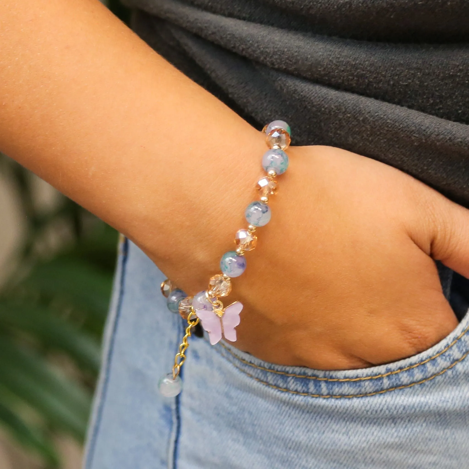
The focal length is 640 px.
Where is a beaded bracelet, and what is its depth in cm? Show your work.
Position in the image: (229, 265)
Edges: (165, 396), (289, 126)
Apparent size = sqrt((289 - 165)^2 + (396 - 126)^2) = 297 px
Physical size ≈ 9.8 cm
Depth = focal length * physical size / apparent size = 640 * 9.8 / 297 = 21.1 cm
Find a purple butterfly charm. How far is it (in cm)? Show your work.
Position in the image: (221, 322)
Edges: (202, 327), (238, 316)
Apparent size = sqrt((238 - 202)^2 + (327 - 316)^2) = 38 px
Physical size ≈ 1.2 cm
Depth = focal length * physical size / apparent size = 640 * 1.2 / 38 = 20.2 cm
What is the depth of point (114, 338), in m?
0.283
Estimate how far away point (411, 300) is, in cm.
21.3
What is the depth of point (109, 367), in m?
0.290
